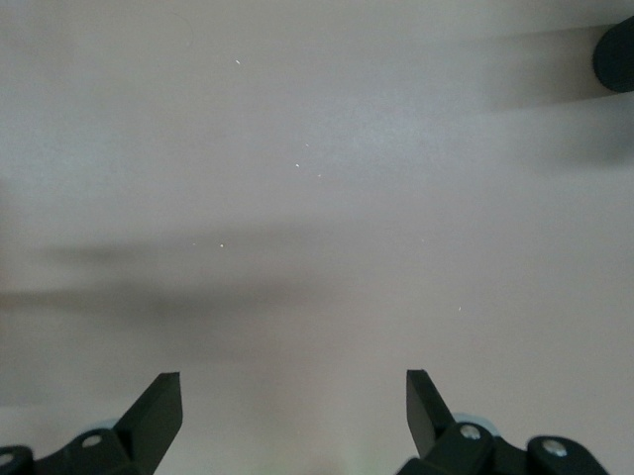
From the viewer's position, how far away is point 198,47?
21.77 inches

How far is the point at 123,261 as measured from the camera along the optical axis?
2.010 feet

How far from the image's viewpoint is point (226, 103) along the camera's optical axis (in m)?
0.57

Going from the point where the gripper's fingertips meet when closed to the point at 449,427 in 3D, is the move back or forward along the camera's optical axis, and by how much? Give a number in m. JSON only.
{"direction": "back", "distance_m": 0.051}

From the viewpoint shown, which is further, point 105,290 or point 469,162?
point 105,290

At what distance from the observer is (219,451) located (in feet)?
2.19

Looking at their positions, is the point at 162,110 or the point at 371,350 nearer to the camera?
the point at 162,110

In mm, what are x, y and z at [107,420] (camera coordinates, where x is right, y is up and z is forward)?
(-371, -317, 664)

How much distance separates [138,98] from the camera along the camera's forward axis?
1.862 feet

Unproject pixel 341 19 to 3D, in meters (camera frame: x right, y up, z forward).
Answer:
(0.031, 0.313, 0.541)

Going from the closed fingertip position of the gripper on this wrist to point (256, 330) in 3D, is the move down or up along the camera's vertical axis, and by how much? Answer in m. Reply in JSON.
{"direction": "down", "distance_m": 0.089}

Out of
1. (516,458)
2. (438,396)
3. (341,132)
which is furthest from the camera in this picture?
(341,132)

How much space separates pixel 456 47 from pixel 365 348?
478mm

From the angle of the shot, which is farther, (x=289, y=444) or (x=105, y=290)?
(x=289, y=444)

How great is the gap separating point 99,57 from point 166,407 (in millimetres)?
597

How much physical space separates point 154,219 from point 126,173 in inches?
3.17

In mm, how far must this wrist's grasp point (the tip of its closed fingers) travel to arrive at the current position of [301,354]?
487

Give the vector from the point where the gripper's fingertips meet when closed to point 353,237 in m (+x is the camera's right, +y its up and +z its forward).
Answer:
(0.063, 0.061, 0.432)

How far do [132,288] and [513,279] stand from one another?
2.004ft

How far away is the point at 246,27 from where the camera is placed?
0.55m

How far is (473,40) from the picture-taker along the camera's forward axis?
0.54m

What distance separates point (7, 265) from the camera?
61.9 cm

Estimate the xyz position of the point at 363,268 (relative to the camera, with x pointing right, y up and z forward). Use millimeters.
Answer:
(68, -47, 604)

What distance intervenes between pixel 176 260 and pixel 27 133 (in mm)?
297

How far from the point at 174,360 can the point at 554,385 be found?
633 millimetres

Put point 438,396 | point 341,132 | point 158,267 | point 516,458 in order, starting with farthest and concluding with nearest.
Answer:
point 158,267 → point 341,132 → point 438,396 → point 516,458

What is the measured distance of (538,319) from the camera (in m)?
0.61
